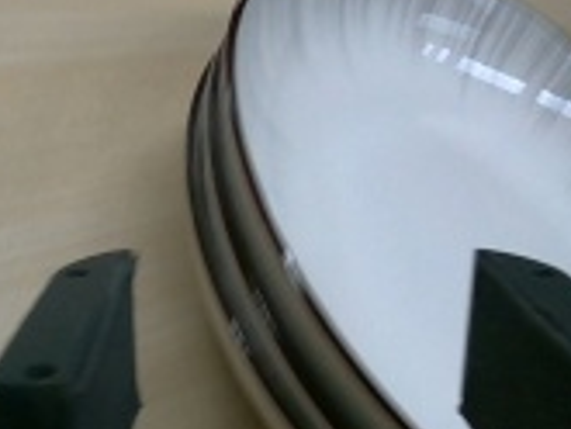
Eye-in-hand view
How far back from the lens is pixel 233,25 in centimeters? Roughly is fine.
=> Roughly 17 cm
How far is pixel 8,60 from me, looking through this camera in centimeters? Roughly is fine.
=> Roughly 19 cm
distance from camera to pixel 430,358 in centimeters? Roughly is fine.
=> Roughly 19 cm
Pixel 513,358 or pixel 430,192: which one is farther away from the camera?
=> Pixel 430,192
